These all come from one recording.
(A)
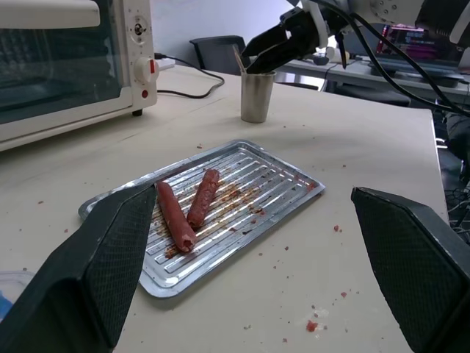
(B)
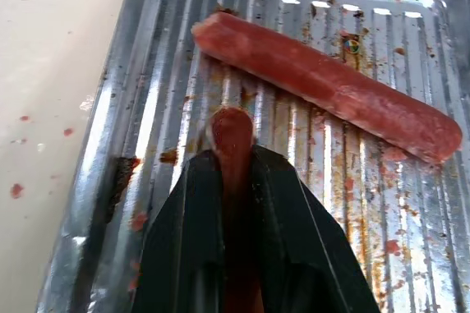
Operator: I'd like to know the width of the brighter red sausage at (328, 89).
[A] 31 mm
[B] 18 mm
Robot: B
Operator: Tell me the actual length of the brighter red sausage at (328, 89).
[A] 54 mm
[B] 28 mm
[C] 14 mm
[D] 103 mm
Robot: D
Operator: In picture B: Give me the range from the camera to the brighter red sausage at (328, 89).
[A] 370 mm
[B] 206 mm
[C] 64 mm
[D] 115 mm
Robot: D
